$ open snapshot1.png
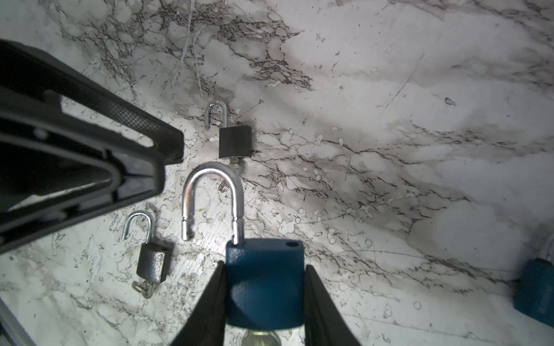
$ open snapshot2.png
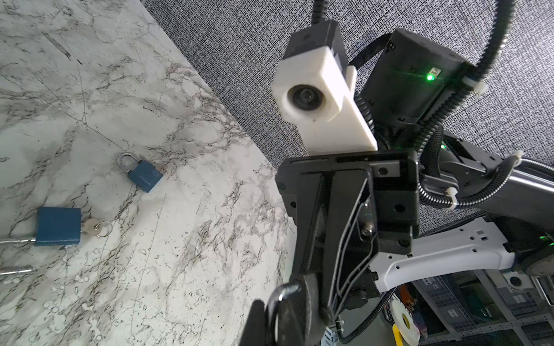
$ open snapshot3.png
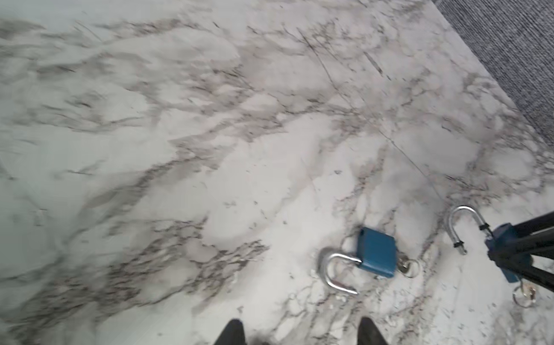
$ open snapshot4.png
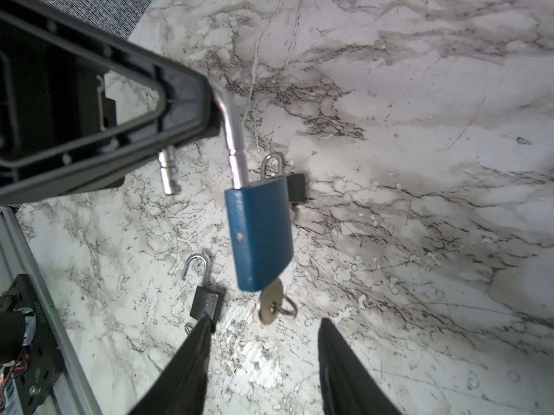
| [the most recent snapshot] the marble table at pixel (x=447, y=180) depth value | 195 mm |
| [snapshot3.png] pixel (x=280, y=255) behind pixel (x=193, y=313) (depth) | 37 mm |
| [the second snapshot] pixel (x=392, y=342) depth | 664 mm |
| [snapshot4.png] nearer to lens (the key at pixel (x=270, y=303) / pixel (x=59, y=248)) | the key at pixel (x=270, y=303) |
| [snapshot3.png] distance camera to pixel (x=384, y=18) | 489 mm |
